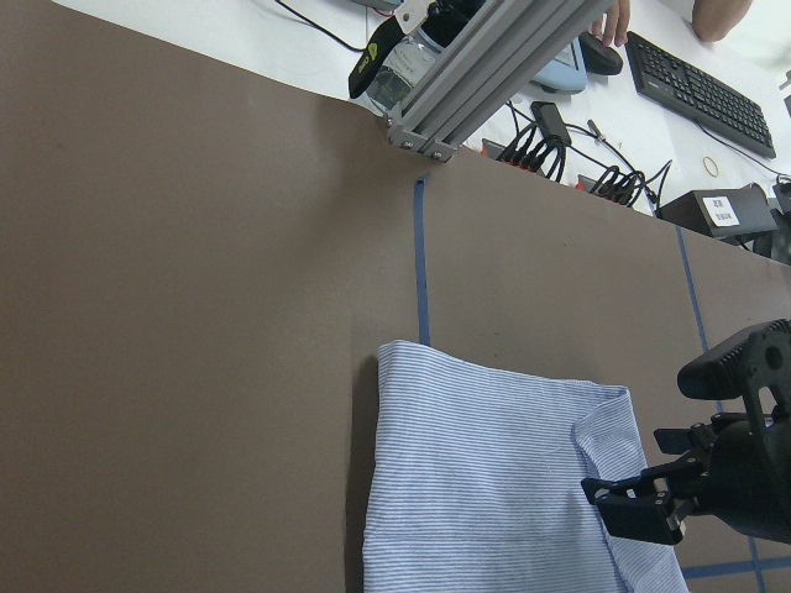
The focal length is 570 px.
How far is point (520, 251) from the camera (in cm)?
56.9
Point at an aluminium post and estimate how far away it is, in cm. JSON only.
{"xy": [483, 61], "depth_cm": 43.5}
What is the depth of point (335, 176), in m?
0.48
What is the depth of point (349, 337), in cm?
43.4
